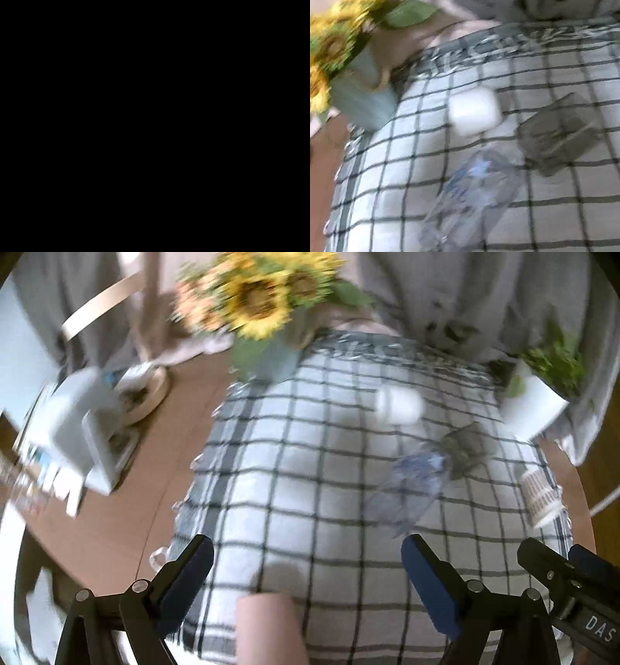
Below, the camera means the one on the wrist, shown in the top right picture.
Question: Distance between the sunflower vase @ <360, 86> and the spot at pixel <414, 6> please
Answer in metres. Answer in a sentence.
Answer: The direct distance between the sunflower vase @ <360, 86> and the spot at pixel <414, 6> works out to 0.167 m.

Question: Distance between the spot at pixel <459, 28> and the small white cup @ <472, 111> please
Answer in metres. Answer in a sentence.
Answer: The direct distance between the spot at pixel <459, 28> and the small white cup @ <472, 111> works out to 0.278 m.

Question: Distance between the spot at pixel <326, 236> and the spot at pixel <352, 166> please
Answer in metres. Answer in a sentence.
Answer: The direct distance between the spot at pixel <326, 236> and the spot at pixel <352, 166> works out to 0.140 m.

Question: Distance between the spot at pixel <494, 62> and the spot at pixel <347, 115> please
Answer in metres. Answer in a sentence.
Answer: The direct distance between the spot at pixel <494, 62> and the spot at pixel <347, 115> works out to 0.300 m.

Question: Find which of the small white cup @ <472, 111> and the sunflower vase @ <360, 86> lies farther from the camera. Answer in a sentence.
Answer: For the small white cup @ <472, 111> versus the sunflower vase @ <360, 86>, the deeper object is the sunflower vase.

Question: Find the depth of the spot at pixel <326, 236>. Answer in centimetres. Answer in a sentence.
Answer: From where the picture was taken, the spot at pixel <326, 236> is about 40.9 cm away.

